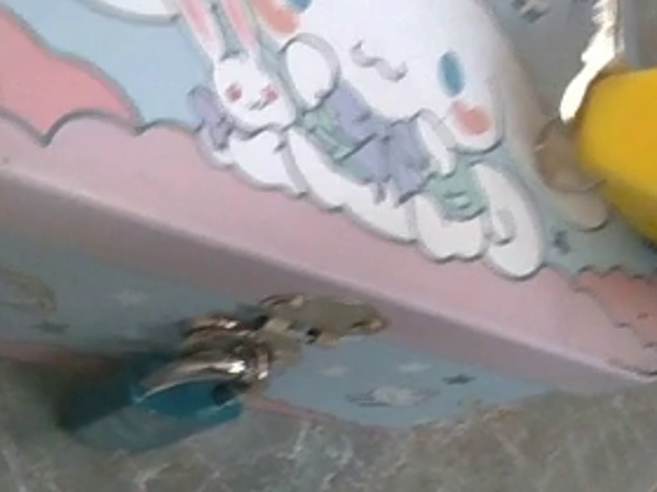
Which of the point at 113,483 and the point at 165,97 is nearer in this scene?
the point at 165,97

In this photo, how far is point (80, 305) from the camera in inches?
5.60

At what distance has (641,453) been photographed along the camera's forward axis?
0.309 m

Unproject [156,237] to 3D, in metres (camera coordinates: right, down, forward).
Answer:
(-0.022, -0.001, 0.116)

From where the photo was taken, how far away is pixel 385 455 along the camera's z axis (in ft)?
0.753

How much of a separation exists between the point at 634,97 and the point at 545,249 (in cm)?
3.0

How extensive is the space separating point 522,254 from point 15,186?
3.55 inches

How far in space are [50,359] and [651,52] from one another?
329 mm

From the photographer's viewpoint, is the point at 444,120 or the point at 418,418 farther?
the point at 418,418

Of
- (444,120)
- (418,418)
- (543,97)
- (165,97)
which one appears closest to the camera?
(165,97)

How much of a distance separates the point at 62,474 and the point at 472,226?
0.089 m

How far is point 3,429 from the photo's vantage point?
0.166m

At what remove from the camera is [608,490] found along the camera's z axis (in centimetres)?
29.0

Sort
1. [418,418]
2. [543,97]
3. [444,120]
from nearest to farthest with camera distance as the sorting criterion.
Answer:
[444,120], [543,97], [418,418]

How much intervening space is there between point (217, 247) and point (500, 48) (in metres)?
0.084

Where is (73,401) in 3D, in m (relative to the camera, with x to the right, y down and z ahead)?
(-0.049, 0.030, 0.174)

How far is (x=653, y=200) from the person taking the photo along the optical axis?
0.158 metres

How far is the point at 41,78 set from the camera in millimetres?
107

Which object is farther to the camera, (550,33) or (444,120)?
(550,33)

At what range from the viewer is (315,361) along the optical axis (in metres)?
0.170

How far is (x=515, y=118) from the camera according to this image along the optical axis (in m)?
0.173

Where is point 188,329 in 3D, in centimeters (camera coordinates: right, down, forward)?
(-2.3, 1.4, 15.0)

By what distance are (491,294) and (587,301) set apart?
29 millimetres
